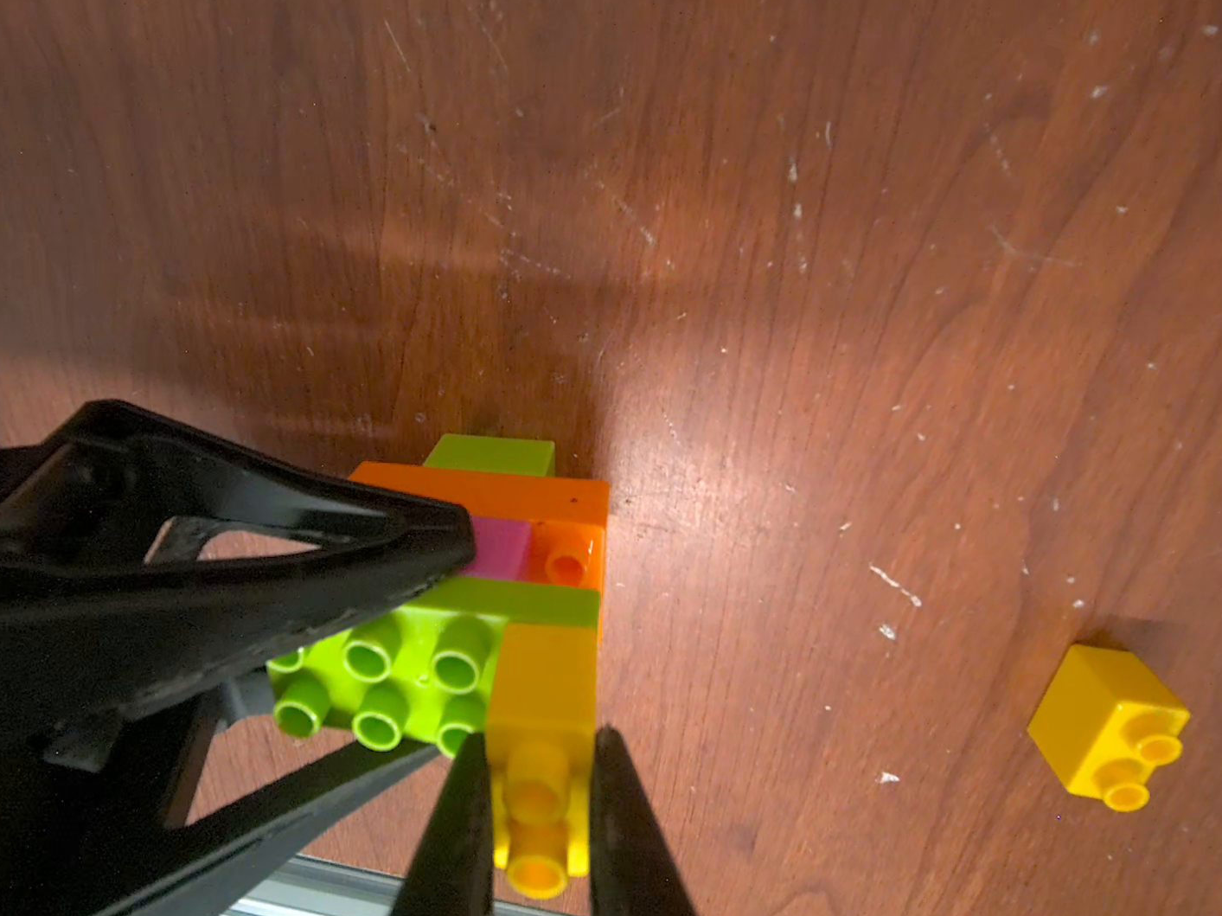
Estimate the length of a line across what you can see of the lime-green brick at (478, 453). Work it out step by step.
Physical size ≈ 3.2 cm
Edge pixels: (432, 450), (553, 459)
Size in the image = sqrt((553 - 432)^2 + (459 - 450)^2) = 121 px
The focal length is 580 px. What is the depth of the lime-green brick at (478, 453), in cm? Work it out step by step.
Distance = focal length * physical size / size in the image = 580 * 3.2 / 121 = 15.3 cm
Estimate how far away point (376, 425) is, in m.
0.163
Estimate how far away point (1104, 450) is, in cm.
13.7
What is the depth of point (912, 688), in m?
0.172
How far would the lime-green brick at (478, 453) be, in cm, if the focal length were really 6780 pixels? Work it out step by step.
Distance = focal length * physical size / size in the image = 6780 * 3.2 / 121 = 179.3 cm
